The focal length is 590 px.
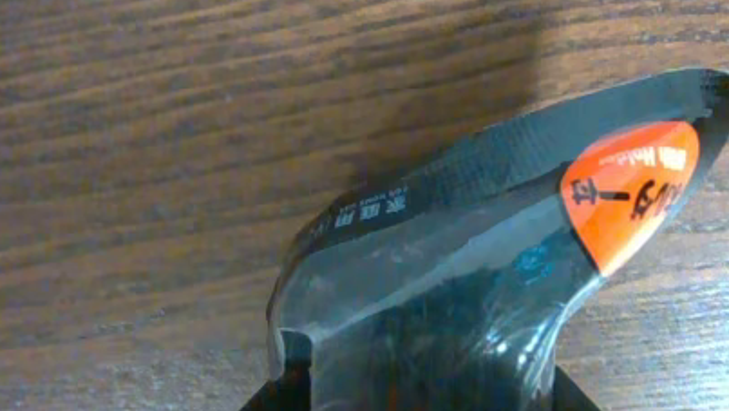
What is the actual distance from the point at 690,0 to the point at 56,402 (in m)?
0.130

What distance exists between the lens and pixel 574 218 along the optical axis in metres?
0.065

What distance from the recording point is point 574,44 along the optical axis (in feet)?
0.302

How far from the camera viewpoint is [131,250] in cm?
10.8

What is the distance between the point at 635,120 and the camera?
0.064m

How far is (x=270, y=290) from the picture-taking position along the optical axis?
0.341 feet

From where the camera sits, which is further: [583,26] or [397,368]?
[583,26]

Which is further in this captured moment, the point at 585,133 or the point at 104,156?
the point at 104,156

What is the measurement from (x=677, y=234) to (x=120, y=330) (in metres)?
0.097

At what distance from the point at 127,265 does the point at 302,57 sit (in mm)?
48

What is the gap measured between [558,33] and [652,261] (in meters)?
0.041

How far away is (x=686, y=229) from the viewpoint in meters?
0.092

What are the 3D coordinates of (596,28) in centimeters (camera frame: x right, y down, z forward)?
(3.8, -2.9, 9.1)

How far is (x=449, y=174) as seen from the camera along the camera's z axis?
0.075 metres

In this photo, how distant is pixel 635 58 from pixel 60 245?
0.342 ft

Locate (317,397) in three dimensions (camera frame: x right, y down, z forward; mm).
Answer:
(-6, 24, 77)

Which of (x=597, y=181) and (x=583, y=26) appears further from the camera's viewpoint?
(x=583, y=26)

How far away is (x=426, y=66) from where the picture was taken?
9.6cm

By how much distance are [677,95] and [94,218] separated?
9.5cm

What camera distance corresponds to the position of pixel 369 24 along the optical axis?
9.7 centimetres

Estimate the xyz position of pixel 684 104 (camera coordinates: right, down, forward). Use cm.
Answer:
(3.7, -1.2, 6.4)
